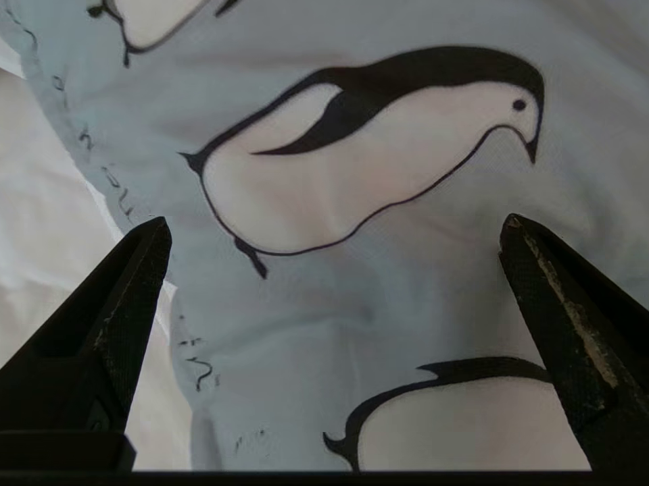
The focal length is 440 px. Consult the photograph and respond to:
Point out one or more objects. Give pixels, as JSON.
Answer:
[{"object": "penguin pillow", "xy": [411, 290]}]

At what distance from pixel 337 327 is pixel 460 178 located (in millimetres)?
67

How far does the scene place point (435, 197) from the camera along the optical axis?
0.498 feet

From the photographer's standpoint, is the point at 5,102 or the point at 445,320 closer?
the point at 445,320

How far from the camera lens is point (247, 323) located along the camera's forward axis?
170 mm

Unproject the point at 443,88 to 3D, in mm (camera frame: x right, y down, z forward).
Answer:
(41, -54, 154)

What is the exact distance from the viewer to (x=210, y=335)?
0.585 feet

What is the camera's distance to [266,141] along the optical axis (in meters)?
0.170

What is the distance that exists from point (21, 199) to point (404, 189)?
390mm

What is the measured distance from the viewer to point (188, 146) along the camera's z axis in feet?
0.606

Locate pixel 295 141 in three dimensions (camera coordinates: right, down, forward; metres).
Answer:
(-0.011, -0.039, 0.166)

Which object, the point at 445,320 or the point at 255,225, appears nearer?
the point at 445,320

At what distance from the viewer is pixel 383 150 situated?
15.8cm

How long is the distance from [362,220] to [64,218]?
0.340 metres

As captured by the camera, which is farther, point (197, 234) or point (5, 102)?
point (5, 102)

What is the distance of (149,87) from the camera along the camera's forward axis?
0.198 metres

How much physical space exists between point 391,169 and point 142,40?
136mm

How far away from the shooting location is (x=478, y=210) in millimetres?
148
